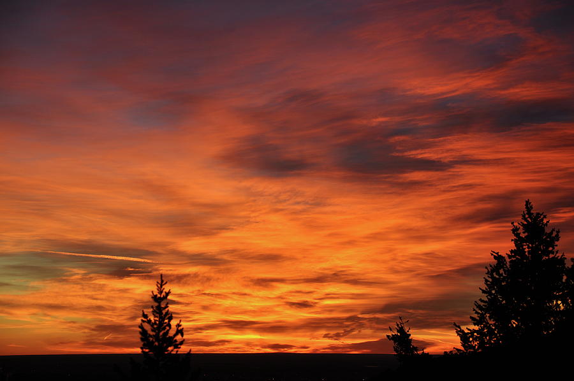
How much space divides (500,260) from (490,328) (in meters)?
6.01

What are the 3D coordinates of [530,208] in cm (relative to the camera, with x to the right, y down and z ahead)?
(2116, 158, 4475)

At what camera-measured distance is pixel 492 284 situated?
45438mm

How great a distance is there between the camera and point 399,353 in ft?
220

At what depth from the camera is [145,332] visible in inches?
1893

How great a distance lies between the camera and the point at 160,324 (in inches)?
1881

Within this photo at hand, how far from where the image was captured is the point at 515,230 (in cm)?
4484

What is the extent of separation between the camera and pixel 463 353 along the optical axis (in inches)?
1848

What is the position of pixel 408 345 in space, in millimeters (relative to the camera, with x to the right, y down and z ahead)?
(15839, 20246, 67250)

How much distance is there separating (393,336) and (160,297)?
32639mm

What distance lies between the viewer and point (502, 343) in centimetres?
4359

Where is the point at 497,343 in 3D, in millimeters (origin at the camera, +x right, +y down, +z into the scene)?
(18170, 13167, 44469)

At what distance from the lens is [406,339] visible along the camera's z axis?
67.2 m

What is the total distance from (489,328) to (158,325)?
29.8 m

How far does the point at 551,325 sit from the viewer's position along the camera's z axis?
135 feet
